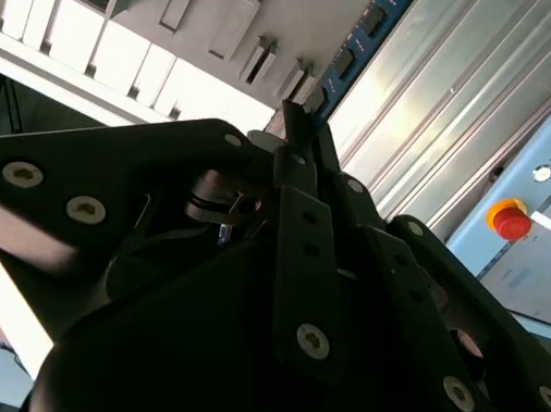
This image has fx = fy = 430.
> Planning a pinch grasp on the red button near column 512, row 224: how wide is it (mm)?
30
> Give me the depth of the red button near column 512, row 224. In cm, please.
37.2
